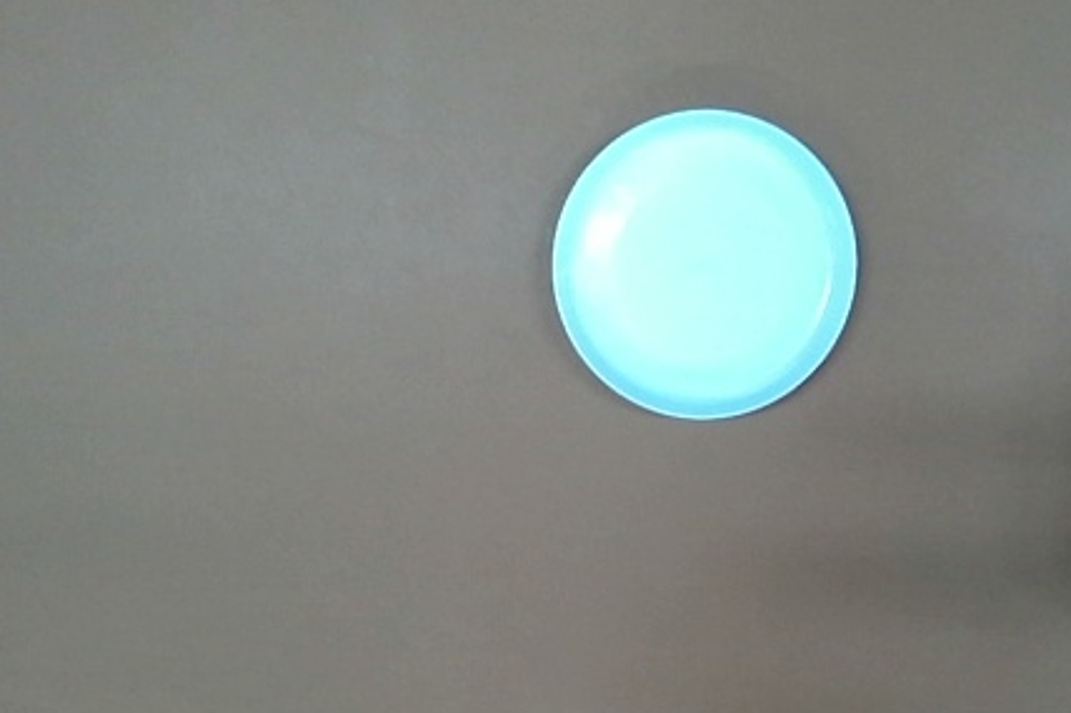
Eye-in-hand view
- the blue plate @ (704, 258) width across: 18.5 centimetres
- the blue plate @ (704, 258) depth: 60.2 centimetres
